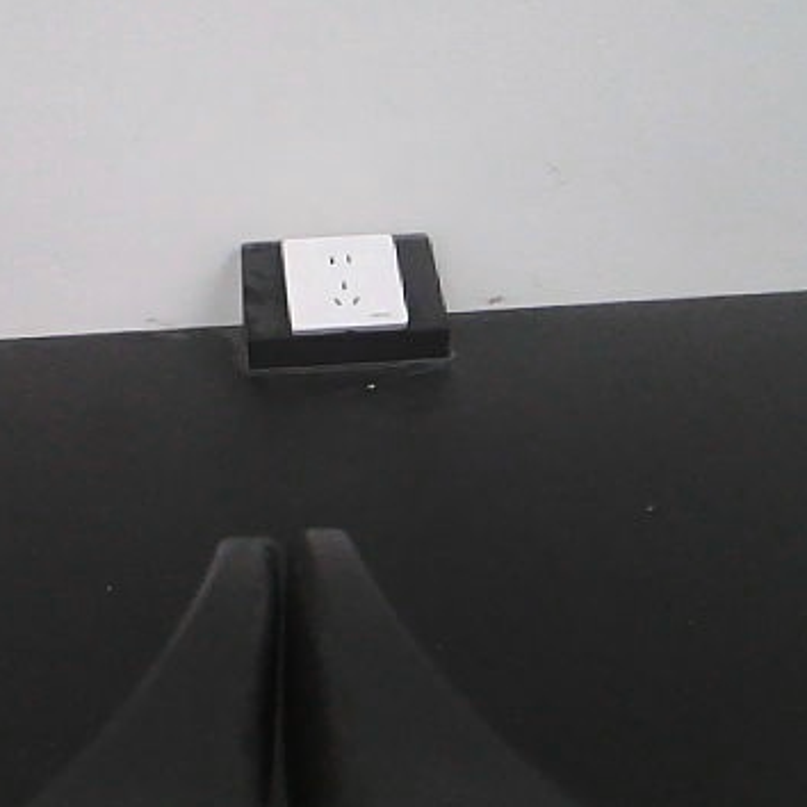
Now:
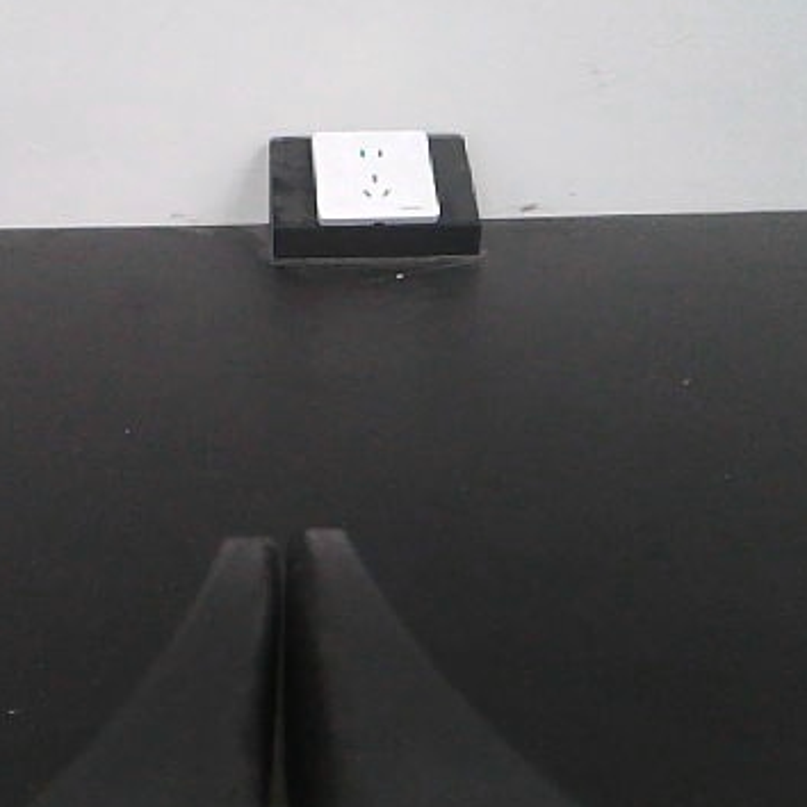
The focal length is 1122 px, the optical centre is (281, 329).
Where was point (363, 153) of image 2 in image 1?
[332, 260]
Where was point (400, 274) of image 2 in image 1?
[371, 384]
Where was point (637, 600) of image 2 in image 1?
[604, 771]
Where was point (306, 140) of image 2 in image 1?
[276, 246]
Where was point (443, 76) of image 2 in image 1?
[407, 178]
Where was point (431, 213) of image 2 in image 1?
[400, 319]
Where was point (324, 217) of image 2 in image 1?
[297, 327]
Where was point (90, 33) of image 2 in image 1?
[60, 150]
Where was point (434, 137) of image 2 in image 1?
[400, 239]
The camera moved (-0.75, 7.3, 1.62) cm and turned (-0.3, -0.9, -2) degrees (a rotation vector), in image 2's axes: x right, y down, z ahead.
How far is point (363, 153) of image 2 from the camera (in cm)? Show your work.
Match in image 1: (332, 260)
Lens distortion: small
Without the rotation = (332, 260) rotated by (0.3, 0.9, 2) degrees = (352, 256)
Parallax in y = 256 - 153 = 103 px
Pixels from centre = 256 - 329 = -73 px
Depth = (focal length · move down - pixels from centre · move ahead) / parallax = (1122 · 7.3 - (-73) · 1.62) / 103 = (8190.6 - (-118.26)) / 103 = 8308.86 / 103 = 80.7 cm
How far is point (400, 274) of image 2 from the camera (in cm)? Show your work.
Match in image 1: (371, 384)
Lens distortion: small
Without the rotation = (371, 384) rotated by (0.3, 0.9, 2) degrees = (387, 382)
Parallax in y = 382 - 274 = 108 px
Pixels from centre = 382 - 329 = 53 px
Depth = (focal length · move down - pixels from centre · move ahead) / parallax = (1122 · 7.3 - 53 · 1.62) / 108 = (8190.6 - 85.86) / 108 = 8104.74 / 108 = 75.0 cm
